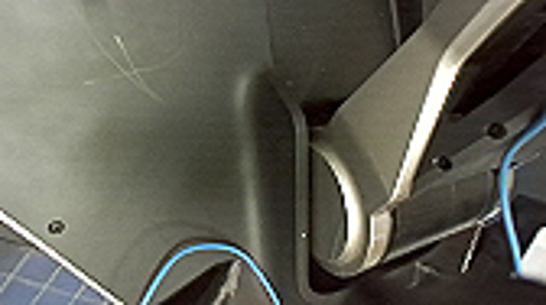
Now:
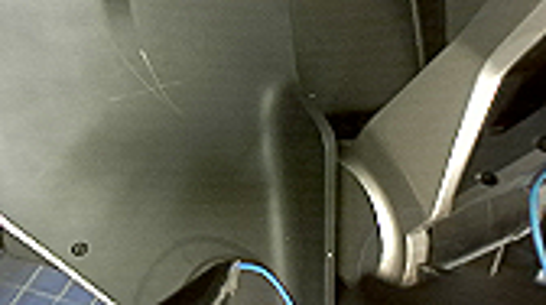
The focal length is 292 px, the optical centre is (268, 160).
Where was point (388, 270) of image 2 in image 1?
[353, 247]
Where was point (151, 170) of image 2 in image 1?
[127, 153]
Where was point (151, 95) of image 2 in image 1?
[125, 79]
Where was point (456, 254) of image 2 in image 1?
[421, 234]
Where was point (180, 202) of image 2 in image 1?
[156, 185]
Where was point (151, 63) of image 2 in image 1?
[125, 46]
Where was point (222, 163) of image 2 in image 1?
[198, 148]
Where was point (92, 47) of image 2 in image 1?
[66, 31]
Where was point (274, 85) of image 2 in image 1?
[250, 73]
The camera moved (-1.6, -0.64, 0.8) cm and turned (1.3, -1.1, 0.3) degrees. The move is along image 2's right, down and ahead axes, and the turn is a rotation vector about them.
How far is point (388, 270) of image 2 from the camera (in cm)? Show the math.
In image 1: (353, 247)
Lens distortion: small
With the camera's turn undone = (353, 247) rotated by (-1.3, 1.1, -0.3) degrees = (360, 254)
Disparity in x = 360 - 388 = -28 px
Pixels from centre = 360 - 268 = 92 px
Depth = (focal length * move right - pixels from centre * move ahead) / disparity = (292 * (-1.6) - 92 * 0.8) / (-28) = (-467.2 - 73.6) / (-28) = -540.8 / (-28) = 19.3 cm
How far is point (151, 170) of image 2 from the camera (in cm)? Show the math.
In image 1: (127, 153)
Lens distortion: small
With the camera's turn undone = (127, 153) rotated by (-1.3, 1.1, -0.3) degrees = (134, 160)
Disparity in x = 134 - 151 = -17 px
Pixels from centre = 134 - 268 = -134 px
Depth = (focal length * move right - pixels from centre * move ahead) / disparity = (292 * (-1.6) - (-134) * 0.8) / (-17) = (-467.2 - (-107.2)) / (-17) = -360 / (-17) = 21.2 cm
